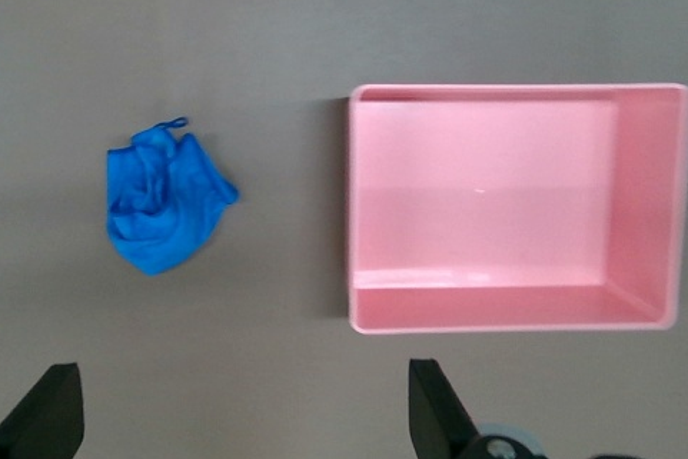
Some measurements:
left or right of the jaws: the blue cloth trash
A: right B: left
B

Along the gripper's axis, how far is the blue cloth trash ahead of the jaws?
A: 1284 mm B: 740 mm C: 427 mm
C

